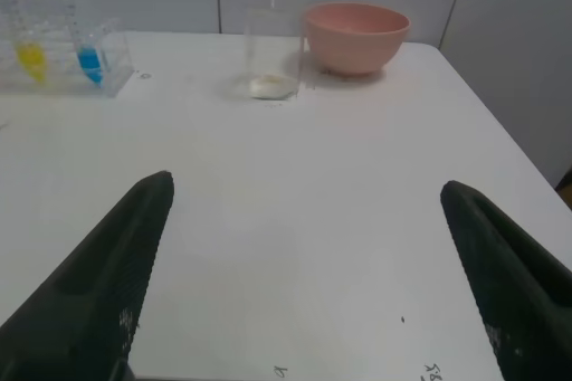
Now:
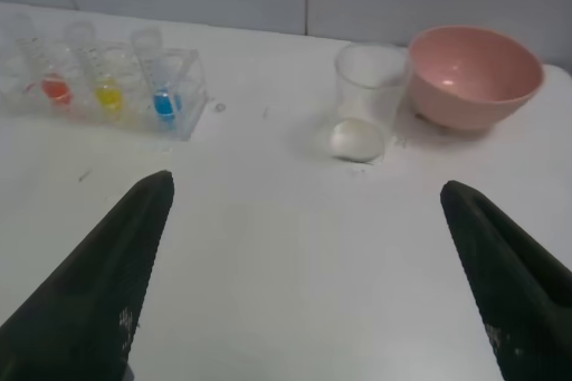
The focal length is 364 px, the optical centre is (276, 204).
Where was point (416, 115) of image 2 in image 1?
[320, 72]
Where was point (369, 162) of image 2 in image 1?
[285, 99]
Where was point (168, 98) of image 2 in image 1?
[94, 51]
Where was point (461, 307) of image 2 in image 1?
[379, 179]
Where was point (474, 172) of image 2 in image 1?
[373, 101]
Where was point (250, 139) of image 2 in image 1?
[175, 92]
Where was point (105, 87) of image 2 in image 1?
[28, 44]
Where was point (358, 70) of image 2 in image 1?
[263, 21]
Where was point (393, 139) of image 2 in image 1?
[303, 83]
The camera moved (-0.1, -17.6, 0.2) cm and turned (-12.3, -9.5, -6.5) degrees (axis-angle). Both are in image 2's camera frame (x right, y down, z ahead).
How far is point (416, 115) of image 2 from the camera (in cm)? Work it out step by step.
Match in image 1: (320, 72)
Lens distortion: small
Without the rotation = (320, 72) rotated by (12.3, 9.5, 6.5) degrees = (414, -23)
Parallax in y = -23 - 115 = -138 px
Pixels from centre = -23 - 204 = -227 px
Depth = (focal length * move down - pixels from centre * move ahead) / parallax = (364 * (-17.6) - (-227) * 0.2) / (-138) = (-6406.4 - (-45.4)) / (-138) = -6361 / (-138) = 46.1 cm
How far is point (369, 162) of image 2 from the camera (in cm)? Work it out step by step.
Match in image 1: (285, 99)
Lens distortion: small
Without the rotation = (285, 99) rotated by (12.3, 9.5, 6.5) degrees = (368, 9)
Parallax in y = 9 - 162 = -153 px
Pixels from centre = 9 - 204 = -195 px
Depth = (focal length * move down - pixels from centre * move ahead) / parallax = (364 * (-17.6) - (-195) * 0.2) / (-153) = (-6406.4 - (-39)) / (-153) = -6367.4 / (-153) = 41.6 cm
